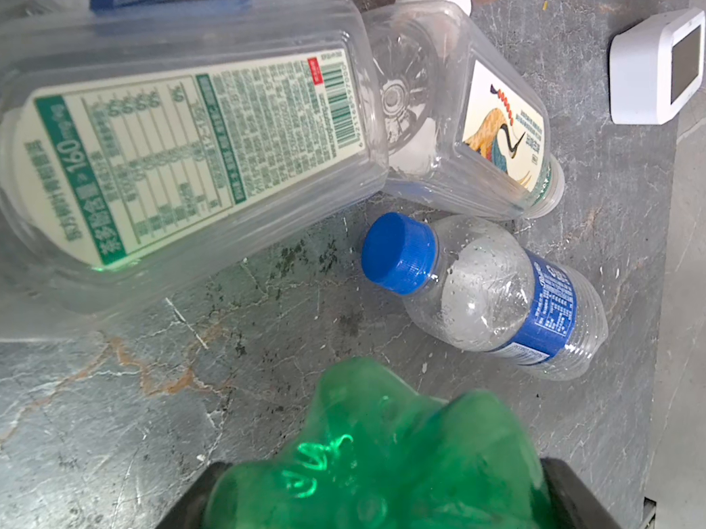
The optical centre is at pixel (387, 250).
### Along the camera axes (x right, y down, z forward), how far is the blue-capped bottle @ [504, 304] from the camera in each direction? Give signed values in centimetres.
(5.1, 2.9, 20.1)

